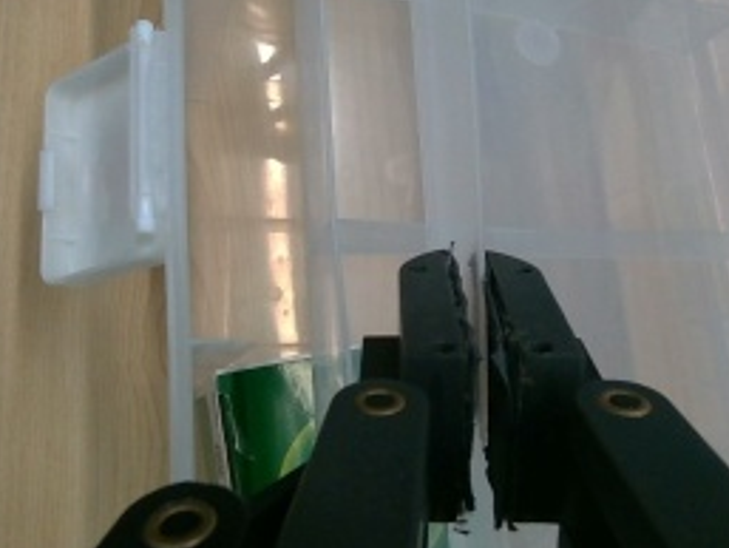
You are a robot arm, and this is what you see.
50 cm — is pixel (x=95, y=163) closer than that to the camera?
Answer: yep
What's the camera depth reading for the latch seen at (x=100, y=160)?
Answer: around 19.2 cm
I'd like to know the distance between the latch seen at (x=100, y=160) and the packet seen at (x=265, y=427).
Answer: around 9.4 cm
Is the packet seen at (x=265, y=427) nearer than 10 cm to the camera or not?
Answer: nope
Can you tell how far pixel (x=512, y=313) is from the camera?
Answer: around 8.6 cm
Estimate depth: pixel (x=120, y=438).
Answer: around 24.2 cm
